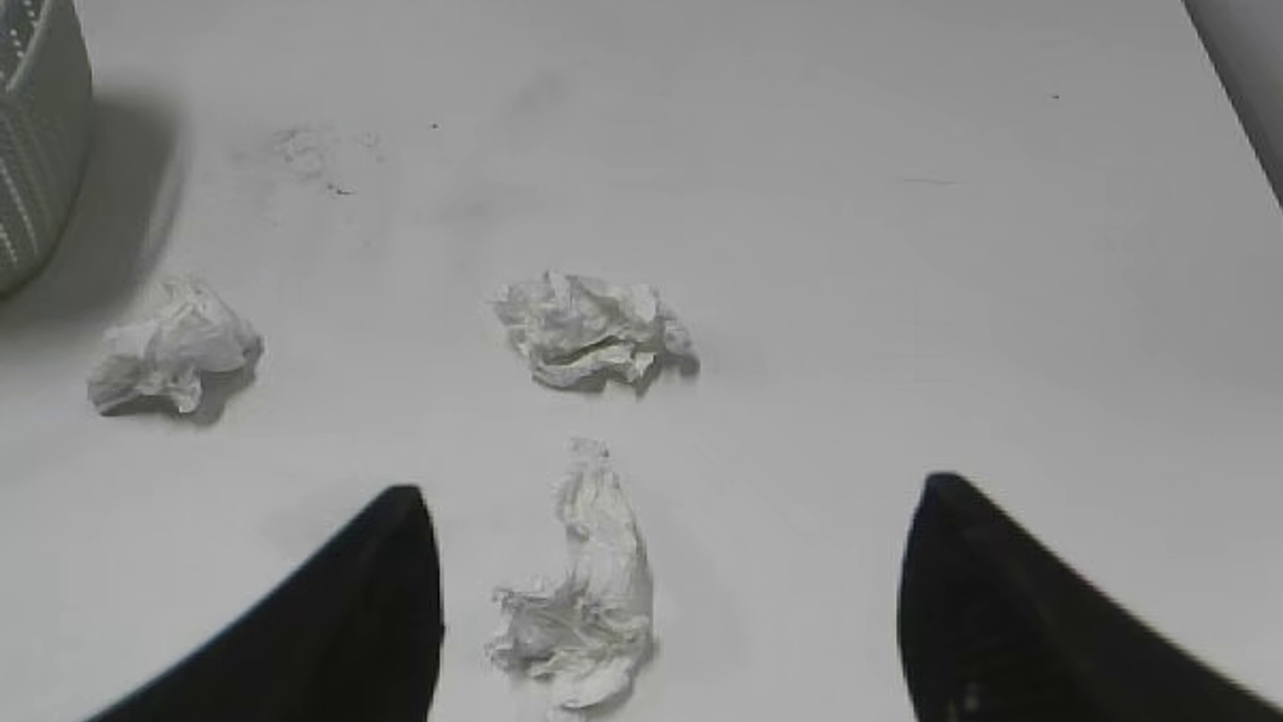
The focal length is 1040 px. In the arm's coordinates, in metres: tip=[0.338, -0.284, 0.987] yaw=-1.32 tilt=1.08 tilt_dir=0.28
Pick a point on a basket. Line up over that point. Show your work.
Basket: pixel (45, 65)
Going straight down, the gripper lands: below the image
Offset right in the image ≈ -0.214 m
Offset up in the image ≈ 0.242 m
Image right, in the arm's axes = (cos(yaw), sin(yaw)) = (cos(-1.32), sin(-1.32)) = (0.248, -0.969)
Image up, in the arm's axes = (-sin(yaw), cos(yaw)) = (0.969, 0.248)
Move = offset right * image right + offset up * image up = -0.214 * (0.248, -0.969) + 0.242 * (0.969, 0.248) = (0.181, 0.267) m
Target = tip + move = (0.338, -0.284) + (0.181, 0.267) = (0.519, -0.017) m
Length of the move = sqrt(0.181^2 + 0.267^2) = 0.323 m
Lined up before moving (within 0.02 m)? 0.323 >= 0.02, so no
